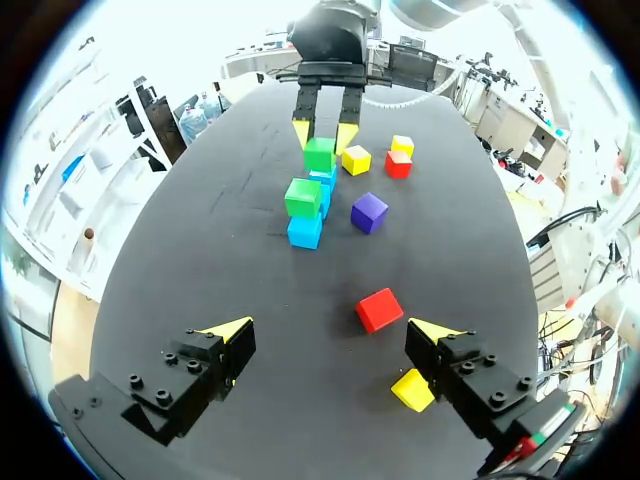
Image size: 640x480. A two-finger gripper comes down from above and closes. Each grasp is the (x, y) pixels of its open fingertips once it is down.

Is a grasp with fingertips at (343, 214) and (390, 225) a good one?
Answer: Yes

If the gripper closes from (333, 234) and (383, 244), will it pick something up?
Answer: No

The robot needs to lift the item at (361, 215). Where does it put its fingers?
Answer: [[346, 207], [388, 231]]

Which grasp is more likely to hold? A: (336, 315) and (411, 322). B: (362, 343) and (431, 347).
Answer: A

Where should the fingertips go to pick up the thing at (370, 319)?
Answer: [[352, 326], [399, 301]]

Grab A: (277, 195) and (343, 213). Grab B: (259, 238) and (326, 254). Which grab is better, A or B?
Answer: A

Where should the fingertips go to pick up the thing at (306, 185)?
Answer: [[280, 212], [329, 218]]

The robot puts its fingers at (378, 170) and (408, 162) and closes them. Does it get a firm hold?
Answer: Yes

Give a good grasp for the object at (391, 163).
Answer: [[374, 169], [416, 168]]

